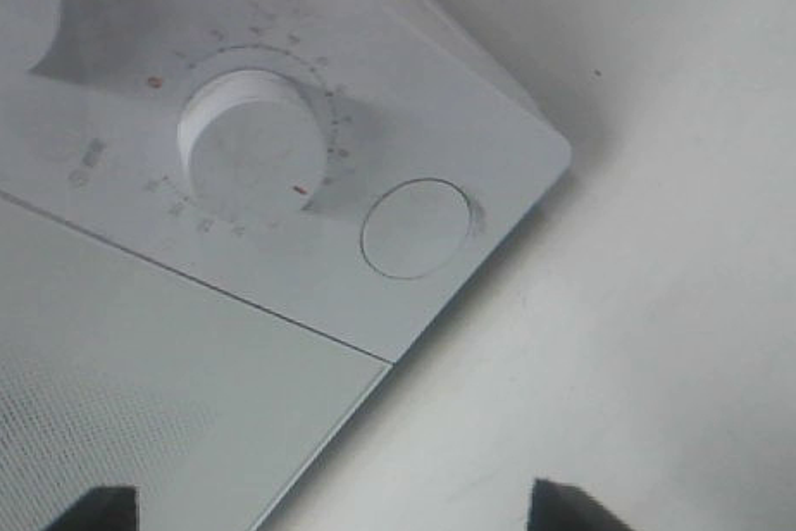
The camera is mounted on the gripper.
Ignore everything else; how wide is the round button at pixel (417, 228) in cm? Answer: ~3.5 centimeters
